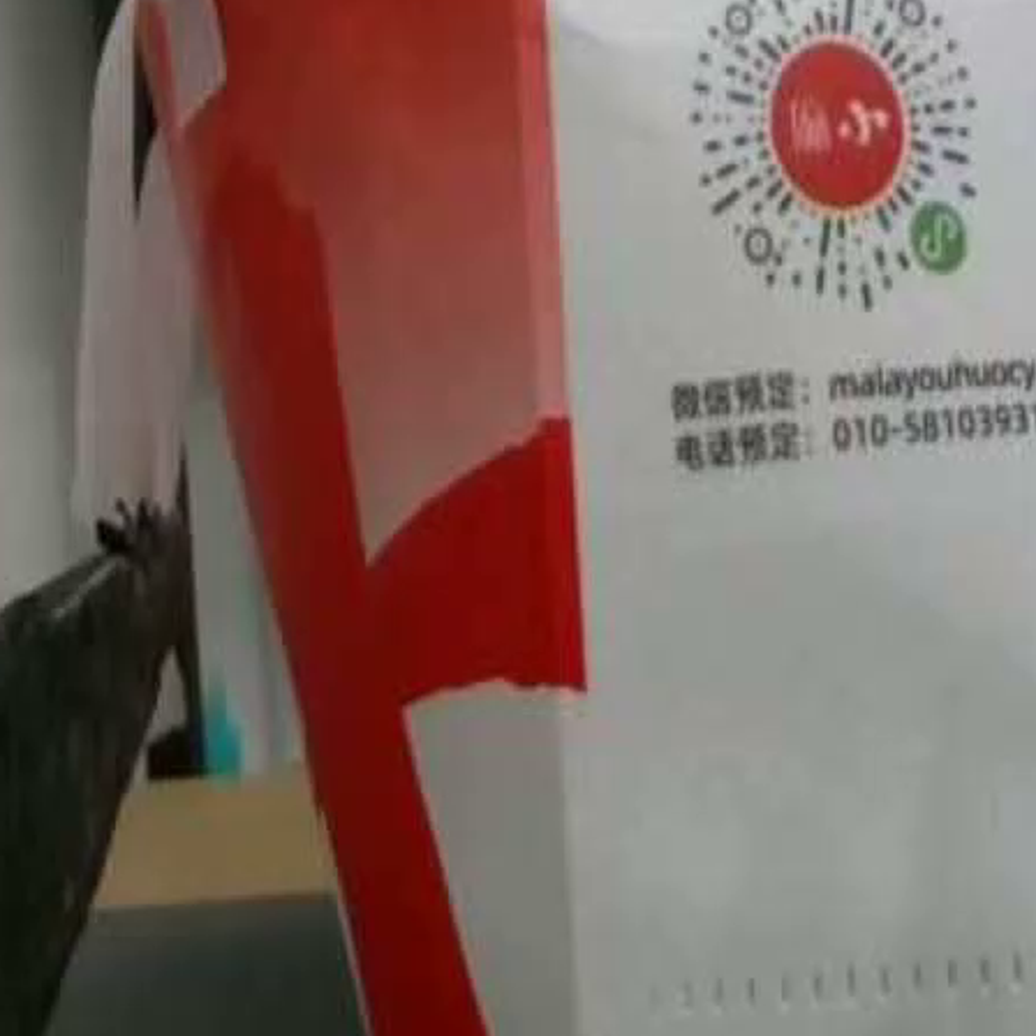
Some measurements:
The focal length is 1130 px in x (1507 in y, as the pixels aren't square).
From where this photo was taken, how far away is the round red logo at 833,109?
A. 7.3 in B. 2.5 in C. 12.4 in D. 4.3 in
A.
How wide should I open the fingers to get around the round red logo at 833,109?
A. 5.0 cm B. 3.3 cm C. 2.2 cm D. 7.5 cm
C.
